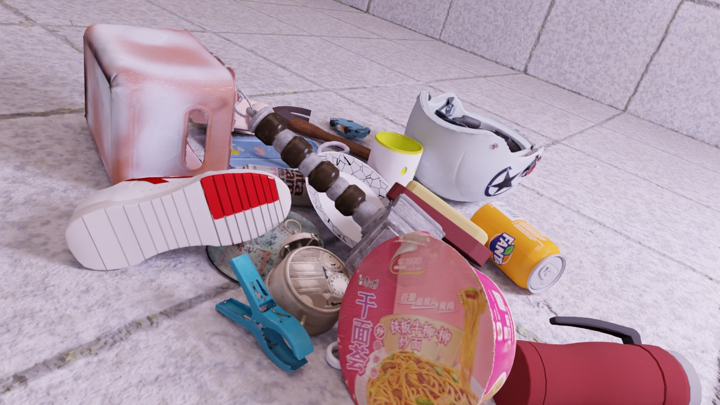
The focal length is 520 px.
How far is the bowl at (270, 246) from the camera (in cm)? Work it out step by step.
Edges: (218, 270), (316, 228)
Physical span across the view ≈ 13.5 cm
Apparent span = √((316 − 218)² + (270 − 228)²) = 107 px
Distance = focal length × physical span ÷ apparent span = 520 × 13.5 ÷ 107 = 65.6 cm
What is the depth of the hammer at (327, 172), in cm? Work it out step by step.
Edges: (238, 92), (360, 263)
Physical span across the view ≈ 25.9 cm
Apparent span = √((360 − 238)² + (263 − 92)²) = 210 px
Distance = focal length × physical span ÷ apparent span = 520 × 25.9 ÷ 210 = 64.1 cm
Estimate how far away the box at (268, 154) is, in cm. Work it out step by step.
Edges: (231, 150), (316, 151)
Physical span across the view ≈ 15.1 cm
Apparent span = √((316 − 231)² + (151 − 150)²) = 85 px
Distance = focal length × physical span ÷ apparent span = 520 × 15.1 ÷ 85 = 92.4 cm
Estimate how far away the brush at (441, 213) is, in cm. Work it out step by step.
Edges: (394, 183), (490, 256)
Physical span across the view ≈ 17.6 cm
Apparent span = √((490 − 394)² + (256 − 183)²) = 121 px
Distance = focal length × physical span ÷ apparent span = 520 × 17.6 ÷ 121 = 75.6 cm
